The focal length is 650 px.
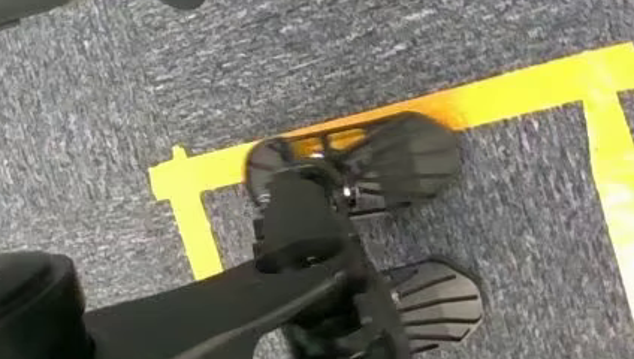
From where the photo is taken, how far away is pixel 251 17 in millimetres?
212

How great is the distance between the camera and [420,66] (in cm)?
19.8

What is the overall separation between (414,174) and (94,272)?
0.149 meters

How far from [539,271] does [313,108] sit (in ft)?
0.288

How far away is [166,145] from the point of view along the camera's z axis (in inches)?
9.46

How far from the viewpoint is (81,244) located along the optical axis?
27.1 cm

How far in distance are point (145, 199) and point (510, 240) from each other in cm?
13.6

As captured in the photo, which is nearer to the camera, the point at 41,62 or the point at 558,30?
the point at 558,30

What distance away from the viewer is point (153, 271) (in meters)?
0.261

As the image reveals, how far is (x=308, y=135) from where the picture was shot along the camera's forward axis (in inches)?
8.55

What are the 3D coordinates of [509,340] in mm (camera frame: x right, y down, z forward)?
(62, 52, 217)

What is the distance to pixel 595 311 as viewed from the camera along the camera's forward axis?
20.4 centimetres

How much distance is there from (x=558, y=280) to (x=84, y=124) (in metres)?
0.180

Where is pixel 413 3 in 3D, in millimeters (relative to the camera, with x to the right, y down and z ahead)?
(29, -53, 192)

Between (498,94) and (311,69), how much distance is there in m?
0.060

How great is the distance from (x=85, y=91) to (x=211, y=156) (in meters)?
0.059

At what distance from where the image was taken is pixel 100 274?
10.71 inches

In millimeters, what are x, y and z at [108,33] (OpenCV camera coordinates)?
(-78, -55, 234)

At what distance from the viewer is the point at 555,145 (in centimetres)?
19.2
